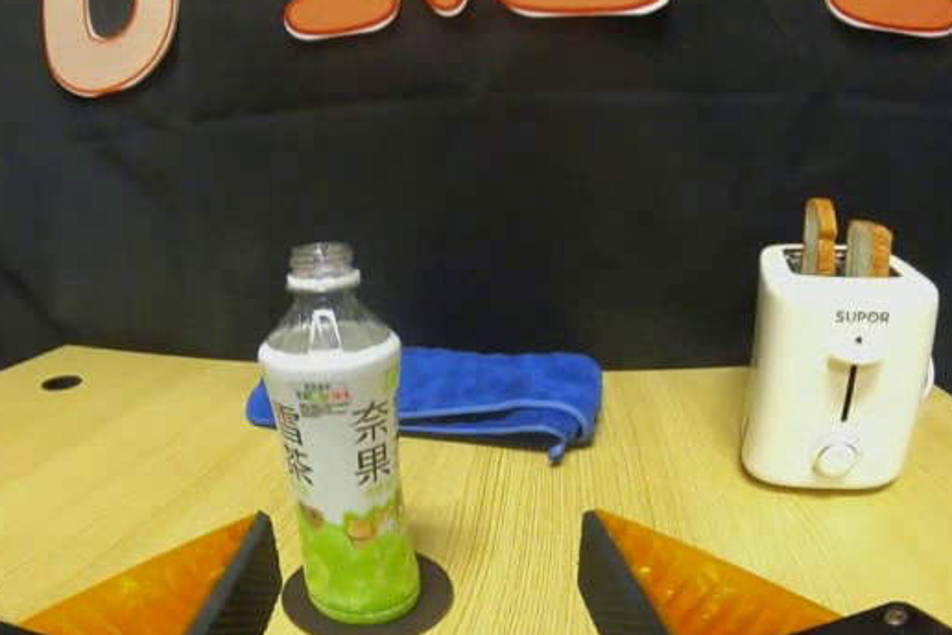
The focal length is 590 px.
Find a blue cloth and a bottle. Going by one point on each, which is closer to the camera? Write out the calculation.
Blue cloth: at (469, 390), depth ~ 45.7 cm
Bottle: at (331, 353), depth ~ 21.1 cm
Compare the depths: 21.1 < 45.7
Answer: bottle
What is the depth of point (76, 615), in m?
0.083
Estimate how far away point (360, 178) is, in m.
0.551
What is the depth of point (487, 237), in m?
0.534
